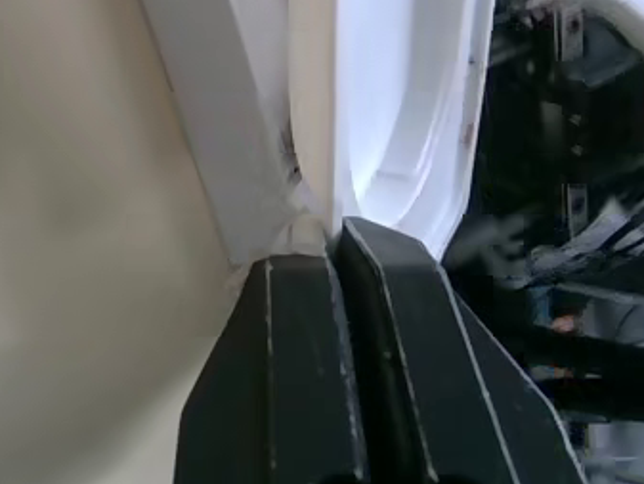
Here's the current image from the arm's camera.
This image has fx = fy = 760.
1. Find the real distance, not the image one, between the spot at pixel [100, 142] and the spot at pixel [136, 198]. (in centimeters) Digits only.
1.3
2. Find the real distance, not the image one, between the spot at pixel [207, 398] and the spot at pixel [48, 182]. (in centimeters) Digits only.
6.8
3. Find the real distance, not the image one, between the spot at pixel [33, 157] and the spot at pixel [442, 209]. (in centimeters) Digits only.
8.4
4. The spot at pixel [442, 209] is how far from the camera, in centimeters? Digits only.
16.1
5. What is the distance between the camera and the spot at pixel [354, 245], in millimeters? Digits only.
84
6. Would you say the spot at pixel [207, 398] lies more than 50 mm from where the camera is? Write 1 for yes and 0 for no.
1
